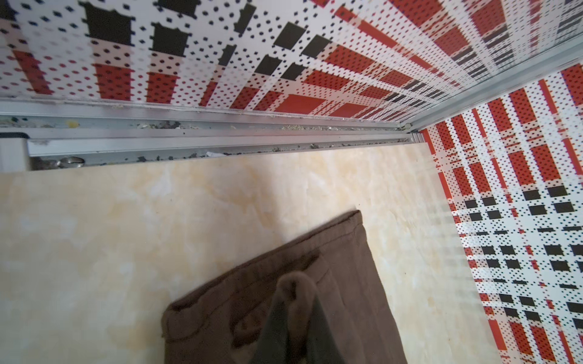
Input: Range to the spot at 164,47?
A) 9.1 centimeters B) 14.2 centimeters
Output: B
Input: I wonder if the spot at 144,311 is further away from the camera than the spot at 477,261.
A) Yes B) No
Output: B
Input: Which is nearer to the camera, would you say: the spot at 468,160 or the spot at 281,89?
A) the spot at 468,160 B) the spot at 281,89
Output: B
Input: The spot at 468,160 to the spot at 164,47, how far?
A) 119.9 centimeters B) 32.4 centimeters C) 62.3 centimeters D) 230.8 centimeters
Output: C
Input: Would the spot at 351,166 be more than 20 centimeters from the camera in this shot?
A) Yes B) No
Output: A
Input: Give me the depth of the spot at 452,183.
A) 134.4 centimeters B) 84.3 centimeters C) 214.2 centimeters D) 52.9 centimeters
Output: D
